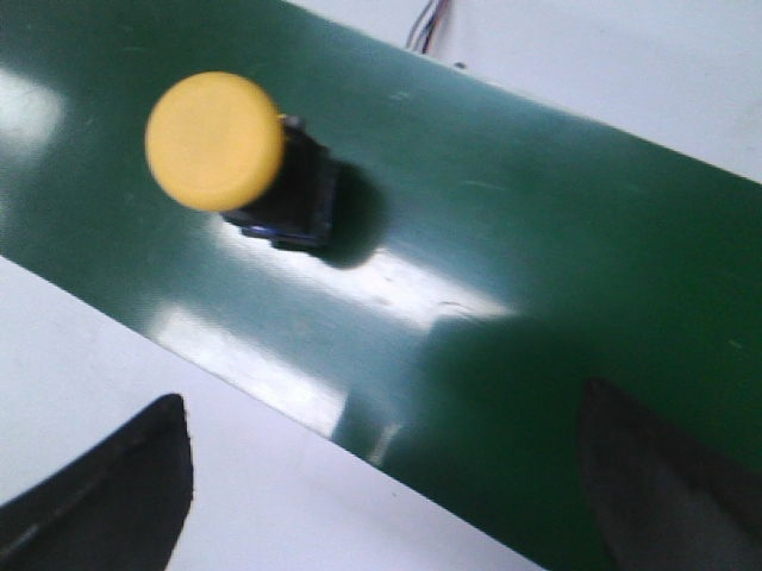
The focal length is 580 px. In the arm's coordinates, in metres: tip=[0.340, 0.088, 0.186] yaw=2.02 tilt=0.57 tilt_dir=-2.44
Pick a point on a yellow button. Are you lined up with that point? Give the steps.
Yellow button: pixel (216, 139)
Where the gripper would land: (430, 409)
Offset right in the image ≈ -0.043 m
Offset up in the image ≈ 0.072 m
Image right, in the arm's axes = (cos(yaw), sin(yaw)) = (cos(2.02), sin(2.02)) = (-0.434, 0.901)
Image up, in the arm's axes = (-sin(yaw), cos(yaw)) = (-0.901, -0.434)
Move = offset right × image right + offset up × image up = -0.043 × (-0.434, 0.901) + 0.072 × (-0.901, -0.434) = (-0.046, -0.070) m
New position = tip + move = (0.340, 0.088) + (-0.046, -0.070) = (0.294, 0.018) m
Length of the move = √((-0.046)² + (-0.070)²) = 0.084 m
Lined up (within 0.02 m)? 0.084 ≥ 0.02, so no
